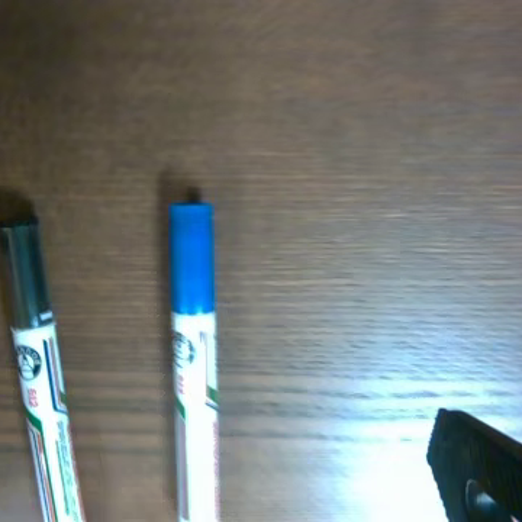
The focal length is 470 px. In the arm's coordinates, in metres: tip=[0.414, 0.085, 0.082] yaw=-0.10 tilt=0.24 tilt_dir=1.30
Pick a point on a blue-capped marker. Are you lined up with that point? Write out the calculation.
Blue-capped marker: at (190, 215)
Where the gripper would land: (203, 319)
Offset right in the image ≈ -0.005 m
Offset up in the image ≈ 0.037 m
Image right, in the arm's axes = (cos(yaw), sin(yaw)) = (cos(-0.10), sin(-0.10)) = (0.995, -0.100)
Image up, in the arm's axes = (-sin(yaw), cos(yaw)) = (0.100, 0.995)
Move = offset right * image right + offset up * image up = -0.005 * (0.995, -0.100) + 0.037 * (0.100, 0.995) = (-0.001, 0.037) m
New position = tip + move = (0.414, 0.085) + (-0.001, 0.037) = (0.413, 0.122) m
Distance to move = sqrt((-0.001)^2 + 0.037^2) = 0.037 m
Lined up (within 0.02 m)? 0.037 >= 0.02, so no
